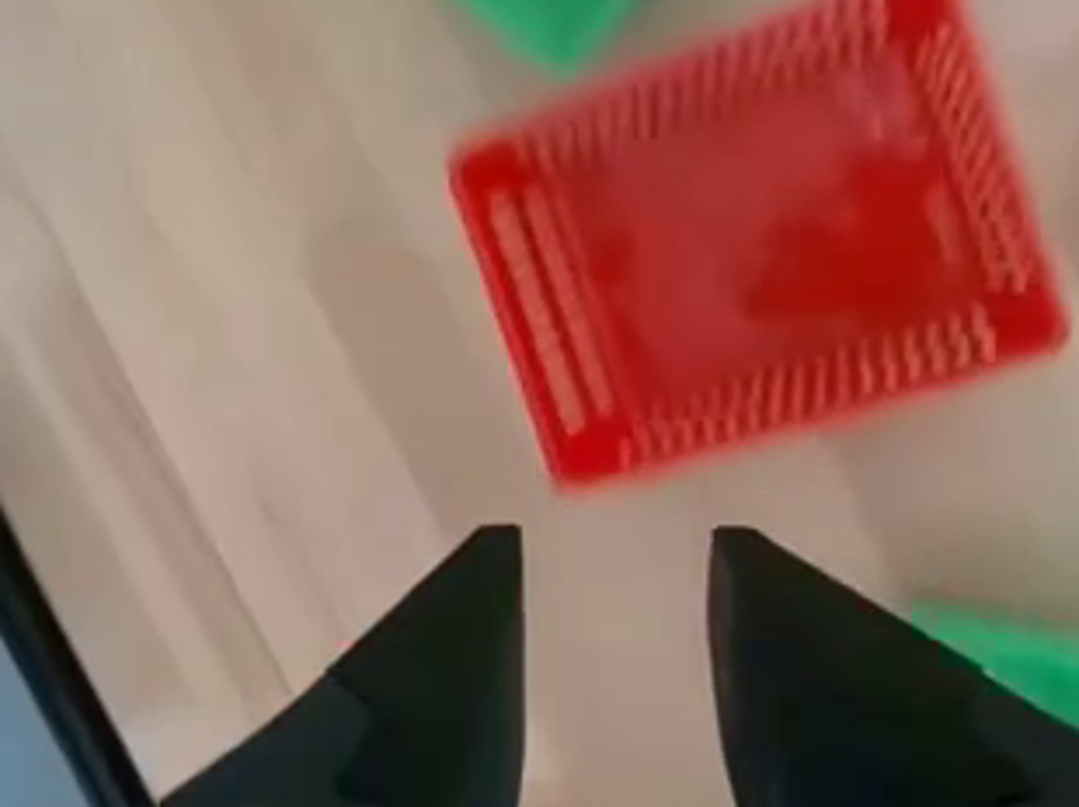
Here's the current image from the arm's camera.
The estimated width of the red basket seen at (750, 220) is 15.8 cm.
